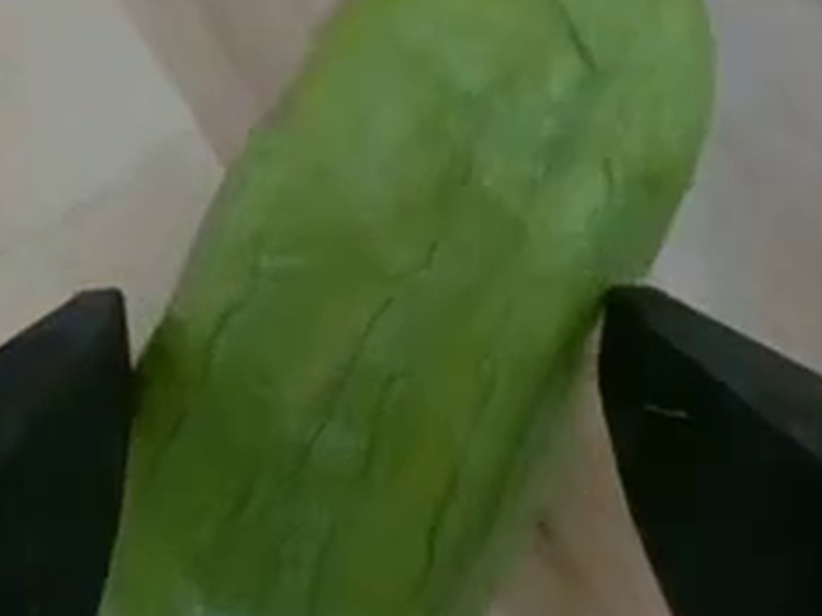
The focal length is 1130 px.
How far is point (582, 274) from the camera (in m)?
0.11
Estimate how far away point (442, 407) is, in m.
0.10
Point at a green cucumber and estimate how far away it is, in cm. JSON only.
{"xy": [463, 173], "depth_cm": 10.6}
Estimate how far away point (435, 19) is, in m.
0.11
